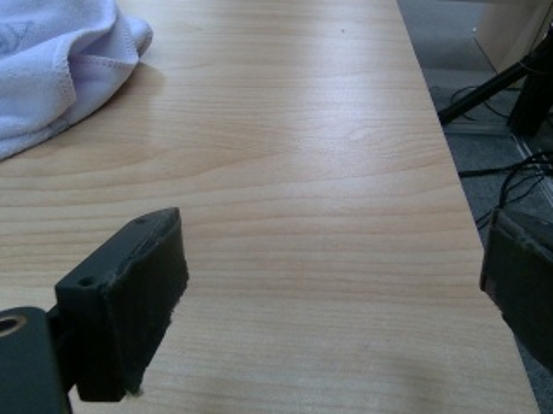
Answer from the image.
The distance from the camera to the point at (142, 307) is 76 mm.
Of the point at (429, 387) and the point at (78, 376), nearest the camera position is the point at (78, 376).
From the viewpoint of this photo, the point at (97, 190) is 179 mm away.
In camera coordinates, the point at (495, 195) has a depth of 1226 mm.
